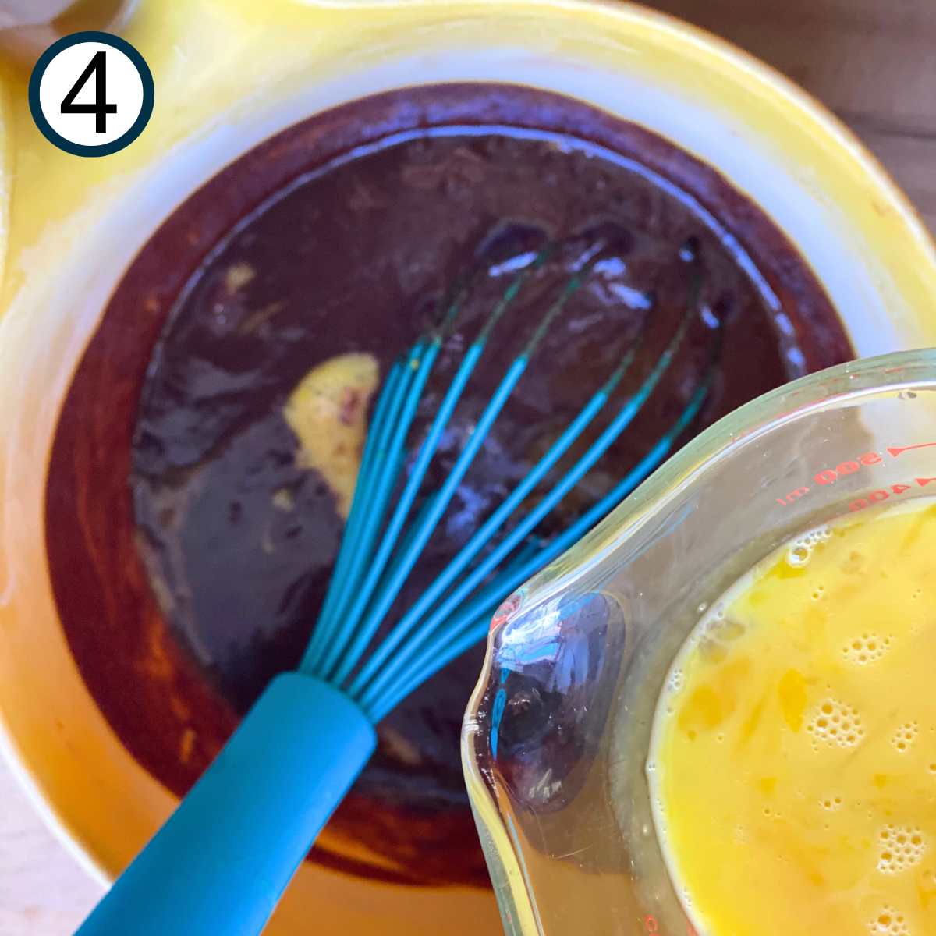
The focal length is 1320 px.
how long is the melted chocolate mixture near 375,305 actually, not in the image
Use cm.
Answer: 19.0 cm
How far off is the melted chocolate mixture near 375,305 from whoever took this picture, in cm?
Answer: 31.5 cm
